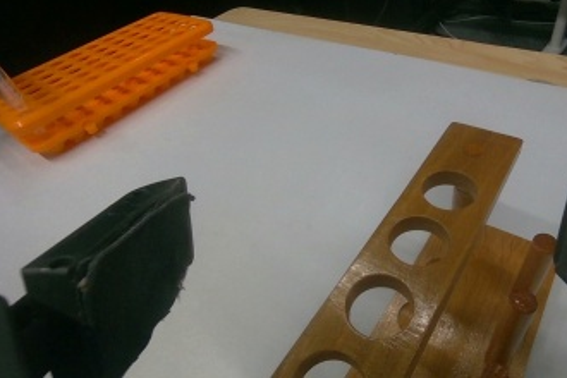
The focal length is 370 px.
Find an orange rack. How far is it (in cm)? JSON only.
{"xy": [90, 85], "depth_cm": 38.1}
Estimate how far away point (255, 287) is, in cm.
23.4
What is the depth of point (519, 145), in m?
0.170
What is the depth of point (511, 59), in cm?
42.2
